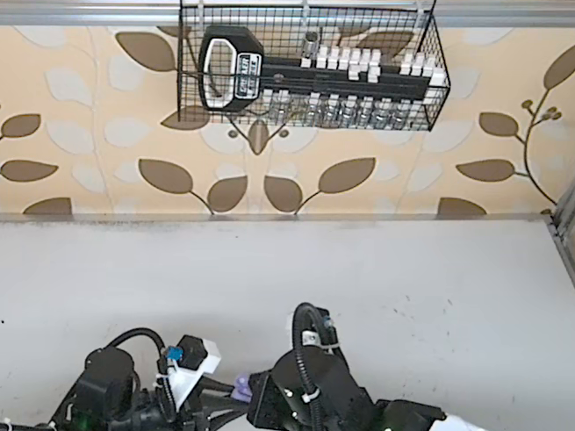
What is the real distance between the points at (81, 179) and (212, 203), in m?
0.252
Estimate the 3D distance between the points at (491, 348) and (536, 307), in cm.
13.3
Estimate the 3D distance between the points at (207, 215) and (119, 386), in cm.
60.5
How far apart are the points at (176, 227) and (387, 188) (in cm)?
40.3
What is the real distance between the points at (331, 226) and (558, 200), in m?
0.438
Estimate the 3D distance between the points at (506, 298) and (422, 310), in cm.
15.4
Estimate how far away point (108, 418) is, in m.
0.729
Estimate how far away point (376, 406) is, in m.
0.644
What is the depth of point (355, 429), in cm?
62.0
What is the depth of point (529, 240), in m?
1.215
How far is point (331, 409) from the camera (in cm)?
61.1
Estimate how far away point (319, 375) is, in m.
0.607
